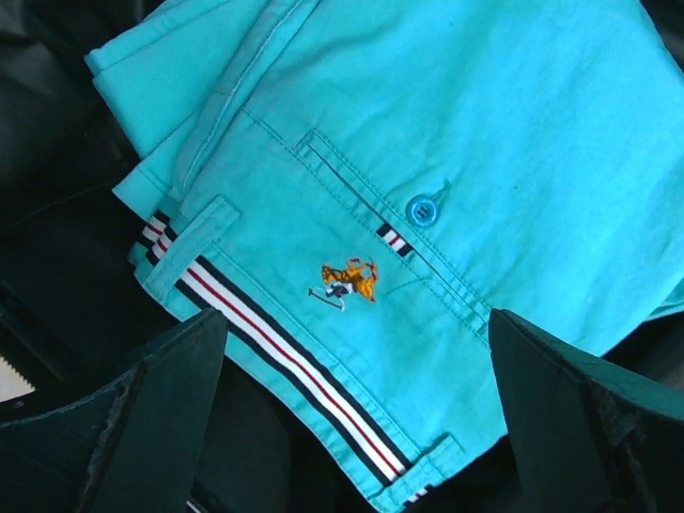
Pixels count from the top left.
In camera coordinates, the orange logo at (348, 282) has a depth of 22.9 centimeters.
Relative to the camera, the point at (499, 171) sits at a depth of 22.7 centimeters.
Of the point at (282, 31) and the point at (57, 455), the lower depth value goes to the point at (57, 455).
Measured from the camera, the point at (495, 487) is 24.8 centimeters away.
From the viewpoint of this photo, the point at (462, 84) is 22.1 centimeters away.
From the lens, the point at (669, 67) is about 22.5 centimeters away.
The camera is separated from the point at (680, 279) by 23.6 centimeters.
